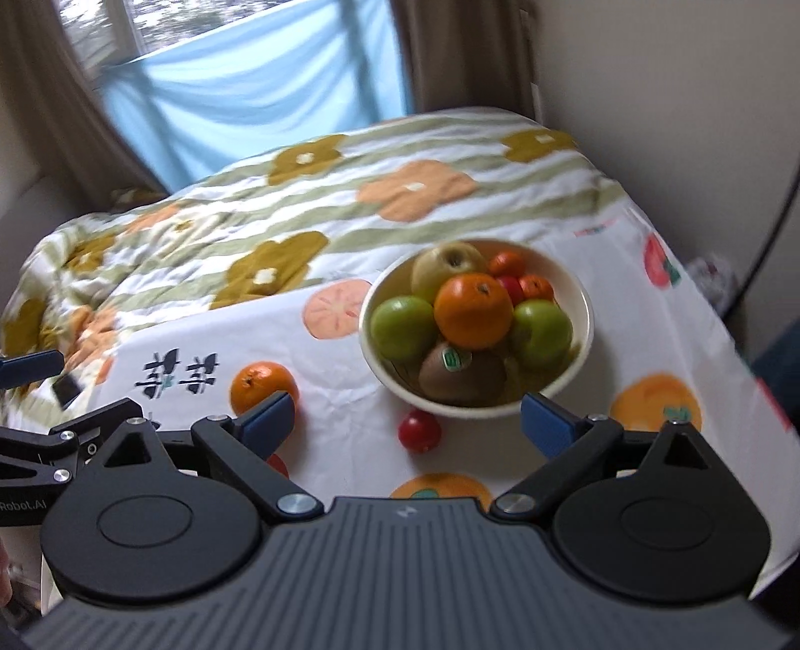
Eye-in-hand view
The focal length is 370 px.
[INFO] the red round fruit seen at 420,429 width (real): 1.2 in
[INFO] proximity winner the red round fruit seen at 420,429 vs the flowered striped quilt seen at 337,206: the red round fruit
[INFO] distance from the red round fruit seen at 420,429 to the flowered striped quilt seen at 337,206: 28.8 in
